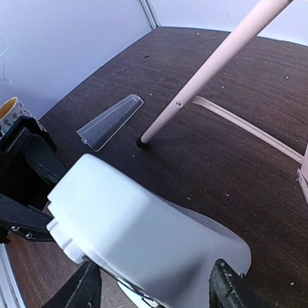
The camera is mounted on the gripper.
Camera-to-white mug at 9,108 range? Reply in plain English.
The distance between the camera and the white mug at 9,108 comes out to 42.9 centimeters.
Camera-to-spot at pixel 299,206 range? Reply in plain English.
The distance between the camera and the spot at pixel 299,206 comes out to 21.6 centimeters.
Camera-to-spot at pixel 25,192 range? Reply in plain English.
The distance between the camera and the spot at pixel 25,192 comes out to 16.2 centimeters.
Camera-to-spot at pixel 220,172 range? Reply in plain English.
The distance between the camera and the spot at pixel 220,172 comes out to 28.3 centimeters.
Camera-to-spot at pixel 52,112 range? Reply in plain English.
The distance between the camera and the spot at pixel 52,112 comes out to 56.6 centimeters.
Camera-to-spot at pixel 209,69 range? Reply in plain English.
The distance between the camera and the spot at pixel 209,69 comes out to 15.6 centimeters.
